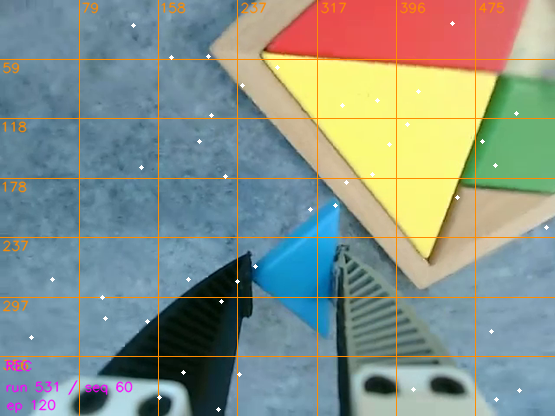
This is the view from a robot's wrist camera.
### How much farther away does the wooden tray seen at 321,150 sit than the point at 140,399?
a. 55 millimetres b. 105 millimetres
a

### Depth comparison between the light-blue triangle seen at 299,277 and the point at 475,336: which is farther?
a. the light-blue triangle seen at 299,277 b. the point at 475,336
b

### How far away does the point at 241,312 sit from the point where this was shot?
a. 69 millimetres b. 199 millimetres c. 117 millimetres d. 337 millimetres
c

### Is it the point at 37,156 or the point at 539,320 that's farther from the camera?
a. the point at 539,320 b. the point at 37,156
a

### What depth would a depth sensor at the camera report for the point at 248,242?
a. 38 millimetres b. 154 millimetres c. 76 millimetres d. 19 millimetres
b

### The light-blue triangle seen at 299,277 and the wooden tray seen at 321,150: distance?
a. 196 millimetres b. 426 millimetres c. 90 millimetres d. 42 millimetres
d

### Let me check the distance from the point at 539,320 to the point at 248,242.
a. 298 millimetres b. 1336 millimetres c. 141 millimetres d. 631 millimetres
c

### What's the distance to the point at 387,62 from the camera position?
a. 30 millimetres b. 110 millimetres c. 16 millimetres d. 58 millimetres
b

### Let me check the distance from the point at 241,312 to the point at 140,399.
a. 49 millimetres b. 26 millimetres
a

